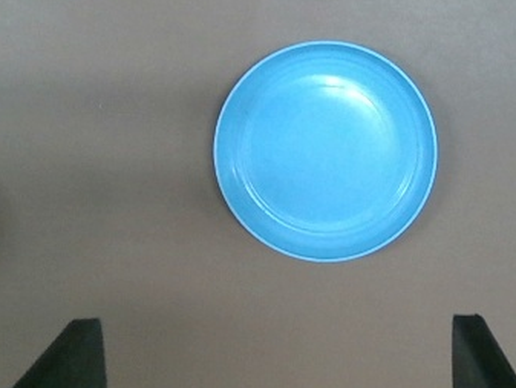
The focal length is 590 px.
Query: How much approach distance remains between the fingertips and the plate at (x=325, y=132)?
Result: Close to 37.6 centimetres.
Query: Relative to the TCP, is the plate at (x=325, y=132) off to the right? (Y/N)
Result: Y
